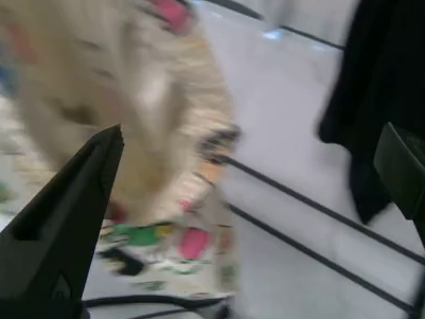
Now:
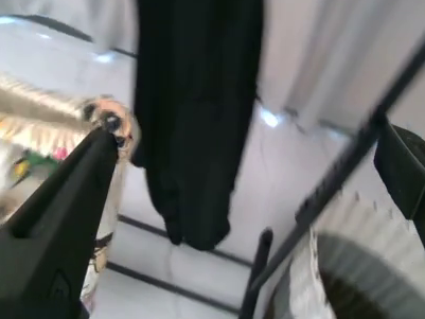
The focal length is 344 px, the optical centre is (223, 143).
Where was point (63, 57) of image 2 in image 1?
[234, 35]
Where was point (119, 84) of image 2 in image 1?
[286, 61]
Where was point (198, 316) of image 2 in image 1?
[363, 302]
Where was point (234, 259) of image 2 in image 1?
[405, 252]
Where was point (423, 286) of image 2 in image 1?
out of view
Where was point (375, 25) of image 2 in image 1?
out of view
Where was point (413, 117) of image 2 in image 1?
out of view
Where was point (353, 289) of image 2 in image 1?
out of view
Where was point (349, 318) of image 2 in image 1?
out of view
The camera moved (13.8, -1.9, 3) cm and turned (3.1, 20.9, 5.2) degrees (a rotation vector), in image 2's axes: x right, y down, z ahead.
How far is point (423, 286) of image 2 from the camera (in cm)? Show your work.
Same point in image 1: out of view, so can't triangulate
Depth by eye ≈ 73.8 cm
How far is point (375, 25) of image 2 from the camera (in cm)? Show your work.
Same point in image 1: out of view, so can't triangulate
Depth by eye ≈ 110.0 cm
